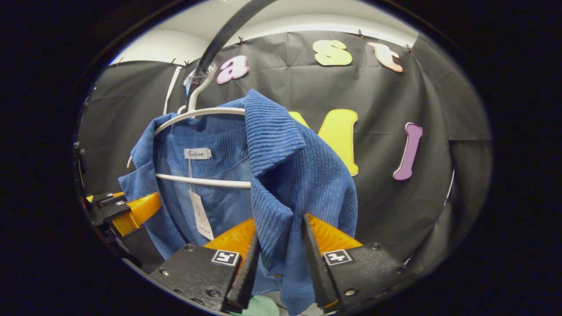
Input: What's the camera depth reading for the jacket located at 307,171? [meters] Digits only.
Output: 0.124
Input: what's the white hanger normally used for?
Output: hanging up clothes
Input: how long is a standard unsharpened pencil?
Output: A standard unsharpened pencil is about 19 cm long.
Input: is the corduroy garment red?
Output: No, it's blue.
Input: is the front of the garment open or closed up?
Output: open at the front
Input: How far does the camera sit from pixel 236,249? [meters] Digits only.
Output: 0.073
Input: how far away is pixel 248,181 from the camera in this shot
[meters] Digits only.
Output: 0.152
